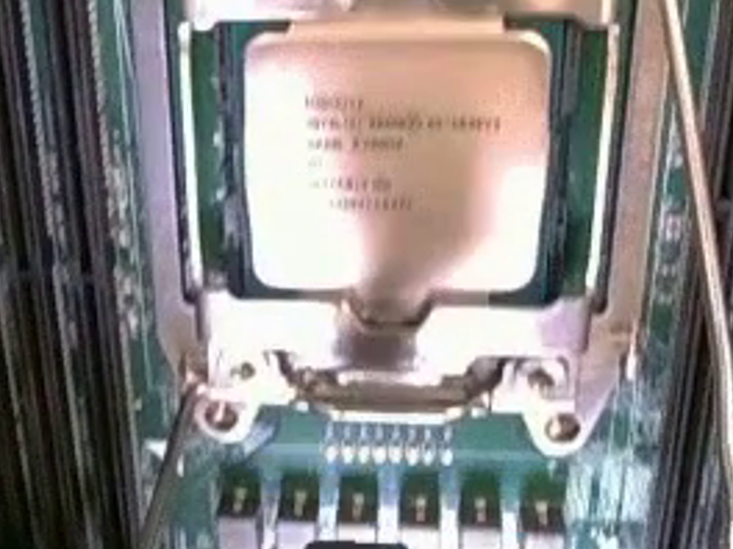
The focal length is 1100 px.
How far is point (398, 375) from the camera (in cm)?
17.3
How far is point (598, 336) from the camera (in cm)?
17.0
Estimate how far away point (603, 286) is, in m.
0.17
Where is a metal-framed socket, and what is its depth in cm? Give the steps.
Pixel: (167, 184)
Edges: (143, 224), (706, 170)
Size in pixels = √((706 - 143)² + (224 - 170)²) = 566 px
Real size ≈ 8.4 cm
Distance from the camera = focal length × real size / size in pixels = 1100 × 8.4 / 566 = 16.3 cm
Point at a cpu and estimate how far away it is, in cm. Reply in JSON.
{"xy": [392, 159], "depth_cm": 15.6}
